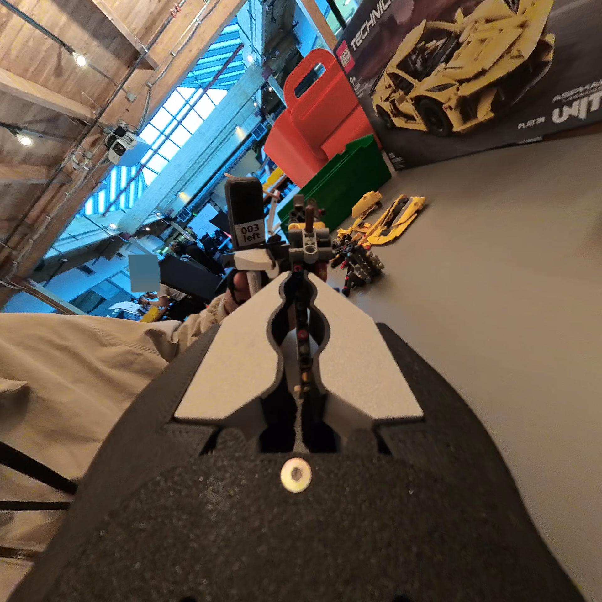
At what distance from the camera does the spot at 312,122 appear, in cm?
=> Approximately 69.6 cm
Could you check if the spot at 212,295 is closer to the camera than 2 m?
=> Yes
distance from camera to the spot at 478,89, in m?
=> Approximately 0.322 m
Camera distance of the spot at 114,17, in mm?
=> Approximately 2852 mm
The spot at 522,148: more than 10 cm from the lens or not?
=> Yes
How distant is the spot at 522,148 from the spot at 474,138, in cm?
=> Approximately 7.4 cm
